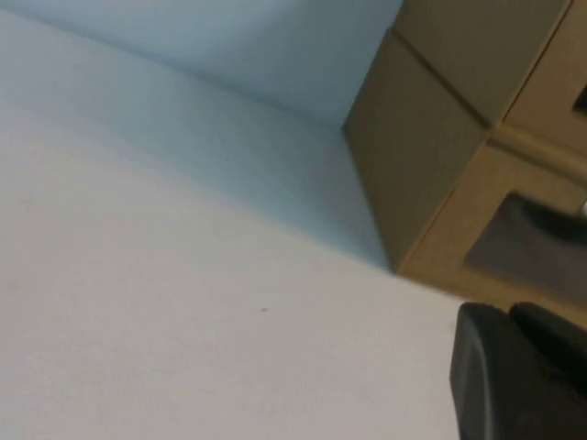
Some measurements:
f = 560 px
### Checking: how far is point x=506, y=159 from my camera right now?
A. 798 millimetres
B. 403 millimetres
B

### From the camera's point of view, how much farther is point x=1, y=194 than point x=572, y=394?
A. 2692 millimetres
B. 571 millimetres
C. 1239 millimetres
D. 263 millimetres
D

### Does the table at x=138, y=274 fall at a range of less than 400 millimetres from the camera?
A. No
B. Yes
B

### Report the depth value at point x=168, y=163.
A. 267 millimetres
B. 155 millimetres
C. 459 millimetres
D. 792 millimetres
C

